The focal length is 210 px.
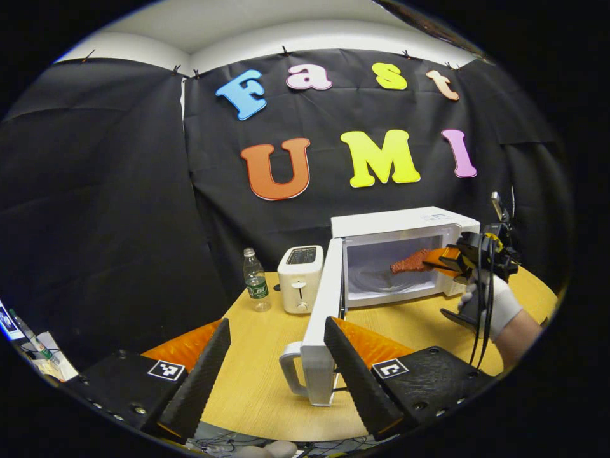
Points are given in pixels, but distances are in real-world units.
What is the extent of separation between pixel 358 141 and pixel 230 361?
3.268ft

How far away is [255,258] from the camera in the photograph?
20.67 inches

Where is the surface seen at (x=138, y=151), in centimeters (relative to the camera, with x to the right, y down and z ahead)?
(-61.4, -34.4, 52.0)

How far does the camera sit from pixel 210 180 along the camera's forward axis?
788 millimetres

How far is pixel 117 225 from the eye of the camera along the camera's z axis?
1.552ft

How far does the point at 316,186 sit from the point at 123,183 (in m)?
0.772

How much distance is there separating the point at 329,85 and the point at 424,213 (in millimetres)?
795

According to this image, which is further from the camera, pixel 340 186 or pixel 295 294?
pixel 340 186

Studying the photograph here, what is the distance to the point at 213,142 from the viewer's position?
77.1 cm

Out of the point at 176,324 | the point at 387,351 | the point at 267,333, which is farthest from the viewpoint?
the point at 176,324

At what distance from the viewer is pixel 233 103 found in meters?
0.758

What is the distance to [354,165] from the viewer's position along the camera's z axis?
83.7cm

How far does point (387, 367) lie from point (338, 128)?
0.949m

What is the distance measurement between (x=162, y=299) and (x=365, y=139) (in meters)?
1.162

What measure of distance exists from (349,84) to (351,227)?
0.846 meters

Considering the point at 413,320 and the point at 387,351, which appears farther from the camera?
the point at 413,320

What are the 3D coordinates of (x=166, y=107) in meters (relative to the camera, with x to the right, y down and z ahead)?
(-0.590, -0.629, 0.587)

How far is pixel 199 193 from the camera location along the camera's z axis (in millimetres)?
791

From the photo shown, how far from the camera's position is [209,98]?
731 millimetres

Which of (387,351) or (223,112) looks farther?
(223,112)

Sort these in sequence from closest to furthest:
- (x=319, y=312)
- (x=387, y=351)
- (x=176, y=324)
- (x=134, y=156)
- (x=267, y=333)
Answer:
(x=387, y=351) → (x=319, y=312) → (x=267, y=333) → (x=134, y=156) → (x=176, y=324)

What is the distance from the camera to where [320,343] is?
136 millimetres

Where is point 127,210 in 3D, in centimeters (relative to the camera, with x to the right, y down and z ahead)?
(-61.6, -7.6, 50.7)
